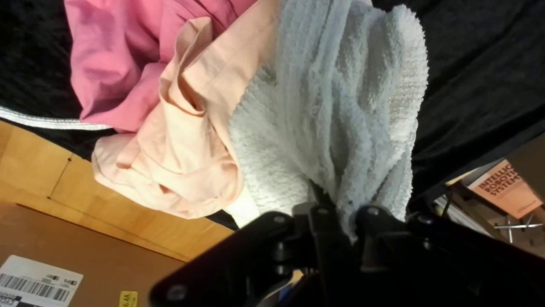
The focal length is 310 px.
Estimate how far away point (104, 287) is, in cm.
49.1
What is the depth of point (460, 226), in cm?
11.6
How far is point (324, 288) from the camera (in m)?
0.077
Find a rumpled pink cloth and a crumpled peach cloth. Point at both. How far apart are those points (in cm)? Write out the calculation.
Rumpled pink cloth: pixel (124, 64), depth ≈ 28.2 cm
Crumpled peach cloth: pixel (191, 145), depth ≈ 28.1 cm
Gap in the image plane ≈ 9.5 cm
Depth gap = 28.2 - 28.1 = 0.1 cm
Total distance = √(gap in the image plane² + depth gap²) = √(9.5² + 0.1²) = 9.5 cm
